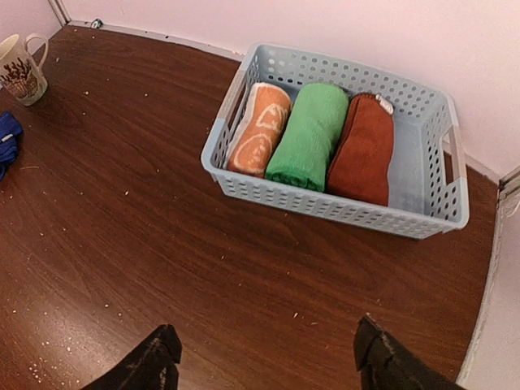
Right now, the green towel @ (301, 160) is 21 cm from the gripper tips.
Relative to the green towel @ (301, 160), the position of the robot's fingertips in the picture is lower.
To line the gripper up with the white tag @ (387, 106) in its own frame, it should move 15 cm to the right and 6 cm up.
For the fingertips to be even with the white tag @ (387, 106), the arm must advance 27 cm.
